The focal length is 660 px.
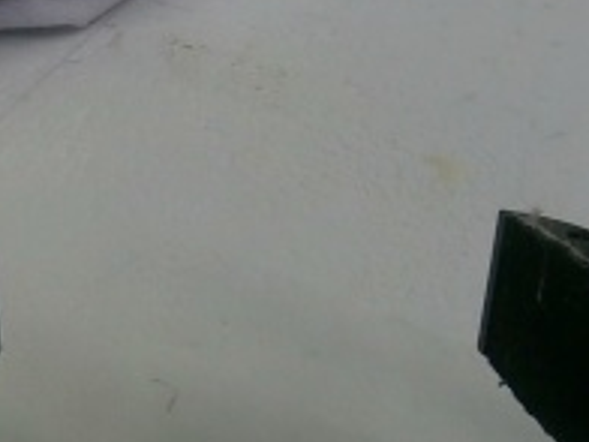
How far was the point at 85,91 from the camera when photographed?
0.663ft

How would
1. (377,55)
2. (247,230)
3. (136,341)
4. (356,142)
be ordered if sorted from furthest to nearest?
(377,55)
(356,142)
(247,230)
(136,341)

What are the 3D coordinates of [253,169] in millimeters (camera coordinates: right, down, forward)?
(-12, -14, 182)

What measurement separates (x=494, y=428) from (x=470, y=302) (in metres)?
0.030

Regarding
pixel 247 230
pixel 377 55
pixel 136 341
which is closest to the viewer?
pixel 136 341

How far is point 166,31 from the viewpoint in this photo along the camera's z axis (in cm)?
22.7

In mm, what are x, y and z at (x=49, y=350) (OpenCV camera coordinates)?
(-55, 29, 139)

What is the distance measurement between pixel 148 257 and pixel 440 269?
0.229ft

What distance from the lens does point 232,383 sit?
0.138 meters

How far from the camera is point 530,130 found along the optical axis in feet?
0.658

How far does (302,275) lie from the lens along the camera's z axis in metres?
0.159

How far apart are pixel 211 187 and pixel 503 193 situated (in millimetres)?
76

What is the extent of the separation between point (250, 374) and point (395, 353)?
3.1cm

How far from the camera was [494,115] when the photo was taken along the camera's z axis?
0.204 metres

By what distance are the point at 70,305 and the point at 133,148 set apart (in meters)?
0.056

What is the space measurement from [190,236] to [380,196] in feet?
0.167

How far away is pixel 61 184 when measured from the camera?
17.4 cm

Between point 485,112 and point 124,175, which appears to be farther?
point 485,112

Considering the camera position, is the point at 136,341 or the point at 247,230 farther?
the point at 247,230

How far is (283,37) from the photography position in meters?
0.227

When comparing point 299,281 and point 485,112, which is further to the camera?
point 485,112

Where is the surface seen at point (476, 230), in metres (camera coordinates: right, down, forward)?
(0.044, 0.002, 0.173)

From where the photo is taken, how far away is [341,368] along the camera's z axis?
0.143 meters
